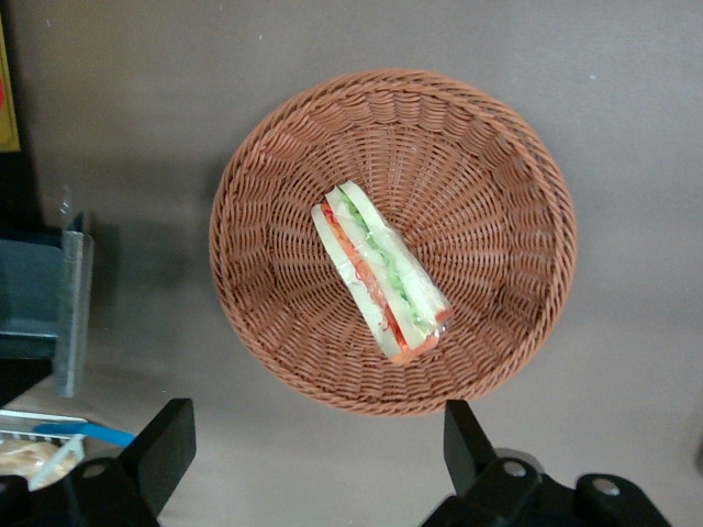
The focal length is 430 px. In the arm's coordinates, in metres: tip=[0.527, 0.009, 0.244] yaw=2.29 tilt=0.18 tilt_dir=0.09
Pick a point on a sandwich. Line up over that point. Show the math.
Sandwich: pixel (380, 272)
Where the gripper would land: (360, 273)
Offset right in the image ≈ 0.015 m
Offset up in the image ≈ 0.002 m
Image right, in the arm's axes = (cos(yaw), sin(yaw)) = (cos(2.29), sin(2.29)) = (-0.659, 0.752)
Image up, in the arm's axes = (-sin(yaw), cos(yaw)) = (-0.752, -0.659)
Move = offset right × image right + offset up × image up = 0.015 × (-0.659, 0.752) + 0.002 × (-0.752, -0.659) = (-0.011, 0.010) m
Target = tip + move = (0.527, 0.009) + (-0.011, 0.010) = (0.516, 0.019) m
Distance to move = √((-0.011)² + 0.010²) = 0.015 m
Already lined up (within 0.02 m)? 0.015 < 0.02, so yes
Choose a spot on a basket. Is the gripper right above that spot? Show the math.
Basket: pixel (505, 165)
Where the gripper would land: (360, 273)
Offset right in the image ≈ 0.109 m
Offset up in the image ≈ 0.075 m
Image right, in the arm's axes = (cos(yaw), sin(yaw)) = (cos(2.29), sin(2.29)) = (-0.659, 0.752)
Image up, in the arm's axes = (-sin(yaw), cos(yaw)) = (-0.752, -0.659)
Move = offset right × image right + offset up × image up = 0.109 × (-0.659, 0.752) + 0.075 × (-0.752, -0.659) = (-0.128, 0.033) m
Target = tip + move = (0.527, 0.009) + (-0.128, 0.033) = (0.399, 0.042) m
Distance to move = √((-0.128)² + 0.033²) = 0.132 m
Lined up (within 0.02 m)? 0.132 ≥ 0.02, so no
